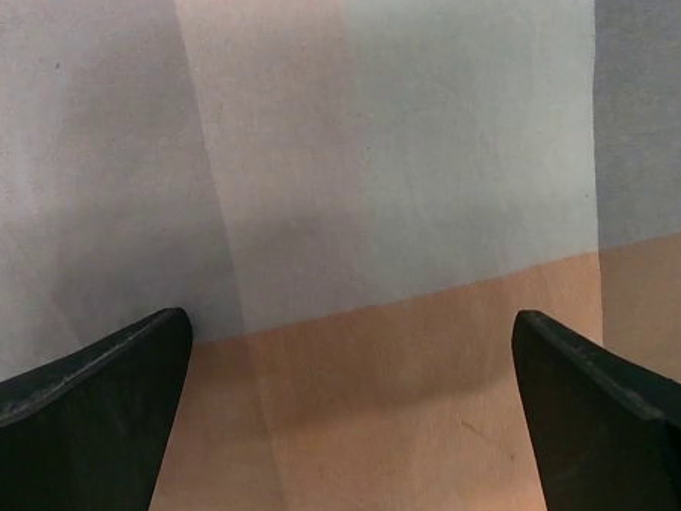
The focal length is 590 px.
[INFO] the point at (415,286) depth estimate: 6 inches
[INFO] the point at (121,424) depth estimate: 5 inches
[INFO] the point at (427,268) depth estimate: 6 inches
